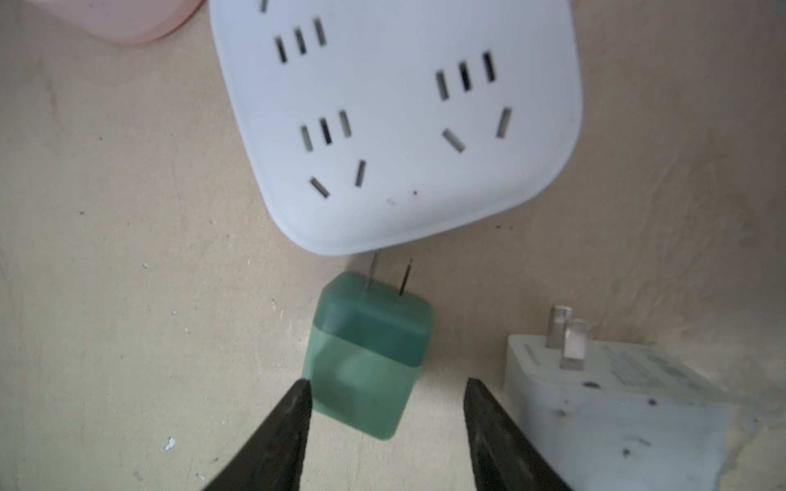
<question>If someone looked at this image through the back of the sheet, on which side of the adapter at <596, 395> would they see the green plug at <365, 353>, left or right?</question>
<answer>right</answer>
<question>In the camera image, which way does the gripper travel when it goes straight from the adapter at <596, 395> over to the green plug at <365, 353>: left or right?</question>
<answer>left</answer>
